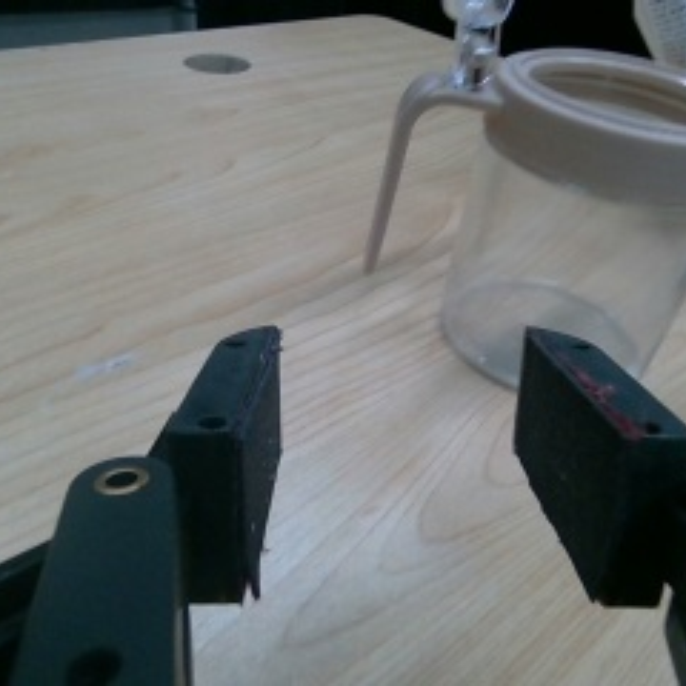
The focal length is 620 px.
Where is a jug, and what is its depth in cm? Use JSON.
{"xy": [624, 147], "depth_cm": 15.4}
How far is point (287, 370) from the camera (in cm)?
21.0
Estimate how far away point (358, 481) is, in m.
0.177
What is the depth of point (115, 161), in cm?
32.0
